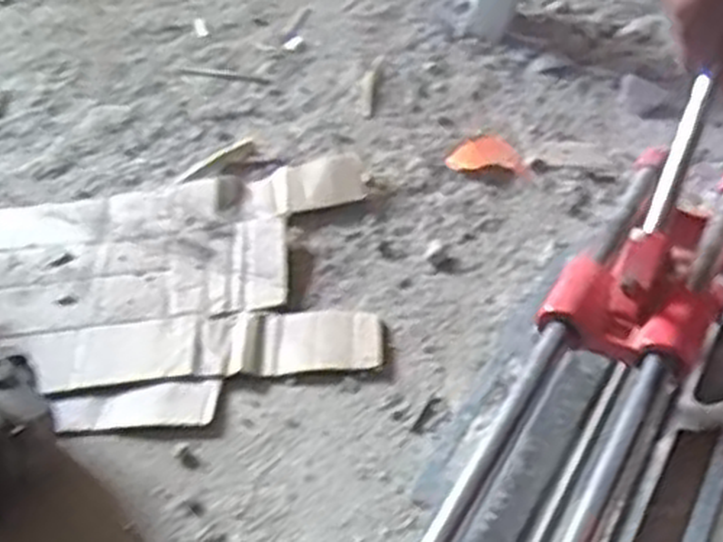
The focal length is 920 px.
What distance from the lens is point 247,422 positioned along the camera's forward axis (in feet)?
1.92

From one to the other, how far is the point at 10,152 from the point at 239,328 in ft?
1.17

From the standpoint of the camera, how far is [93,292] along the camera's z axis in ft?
2.24

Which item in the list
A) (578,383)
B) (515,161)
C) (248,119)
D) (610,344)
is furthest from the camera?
(248,119)

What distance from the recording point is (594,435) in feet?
1.70

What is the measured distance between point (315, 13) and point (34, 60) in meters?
0.30

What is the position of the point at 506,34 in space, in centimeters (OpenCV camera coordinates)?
(14.2, -23.3, 89.9)

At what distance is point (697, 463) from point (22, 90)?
0.73m

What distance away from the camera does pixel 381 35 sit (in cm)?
94.8

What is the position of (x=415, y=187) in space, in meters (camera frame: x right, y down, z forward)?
(0.044, -0.068, 0.745)

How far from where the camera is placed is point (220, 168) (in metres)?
0.78

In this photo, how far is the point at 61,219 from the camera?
753 mm

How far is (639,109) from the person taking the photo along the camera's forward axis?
79.4cm

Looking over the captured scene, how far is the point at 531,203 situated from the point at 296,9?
1.433ft

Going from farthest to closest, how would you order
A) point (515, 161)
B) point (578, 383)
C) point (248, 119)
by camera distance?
1. point (248, 119)
2. point (515, 161)
3. point (578, 383)

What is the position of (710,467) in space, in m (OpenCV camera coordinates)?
(0.192, 0.108, 0.500)

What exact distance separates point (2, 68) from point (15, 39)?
0.216 feet

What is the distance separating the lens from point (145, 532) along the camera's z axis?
52.9cm

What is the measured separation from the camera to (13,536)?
0.53 metres

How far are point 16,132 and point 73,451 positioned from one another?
1.357 feet

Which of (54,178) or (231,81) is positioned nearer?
(54,178)

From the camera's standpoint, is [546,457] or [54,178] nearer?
[546,457]

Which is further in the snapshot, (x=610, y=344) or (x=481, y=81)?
(x=481, y=81)
